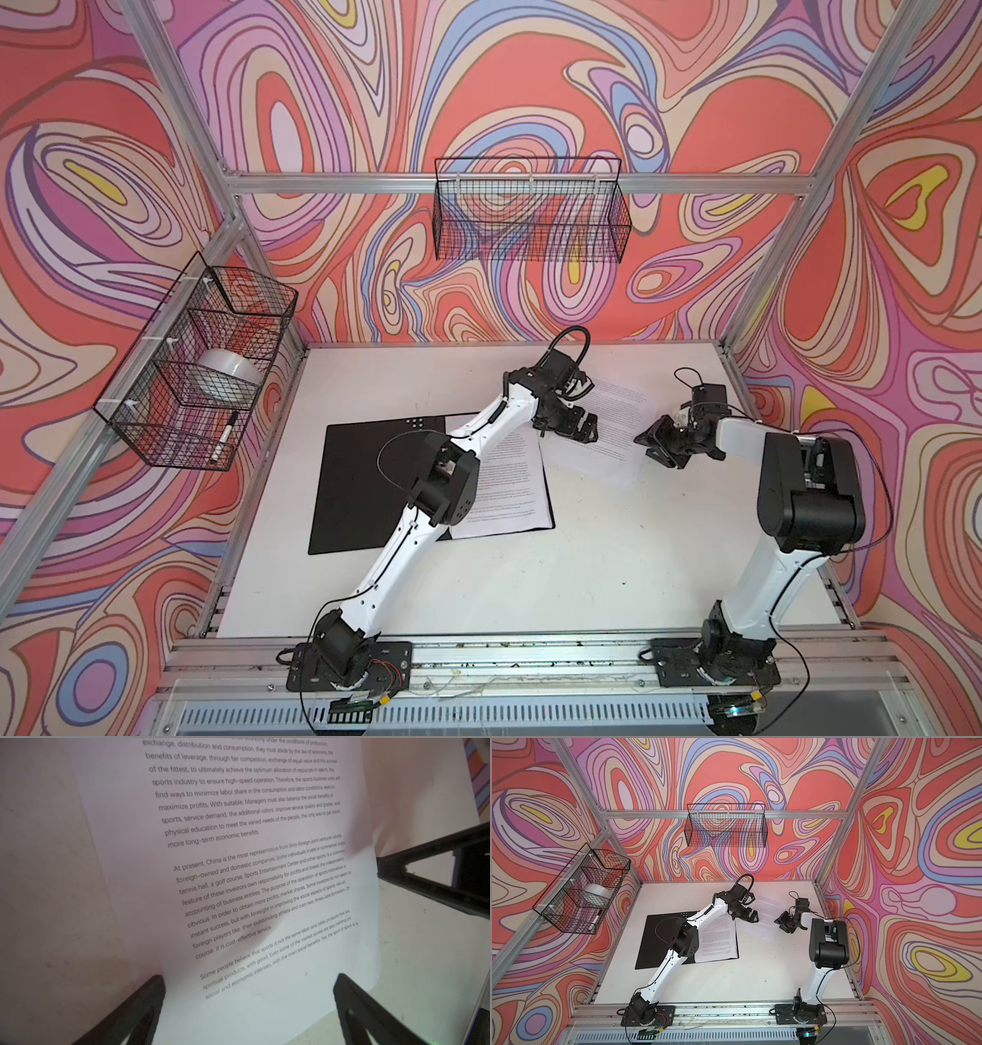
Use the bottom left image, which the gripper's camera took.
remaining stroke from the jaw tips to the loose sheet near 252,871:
5 cm
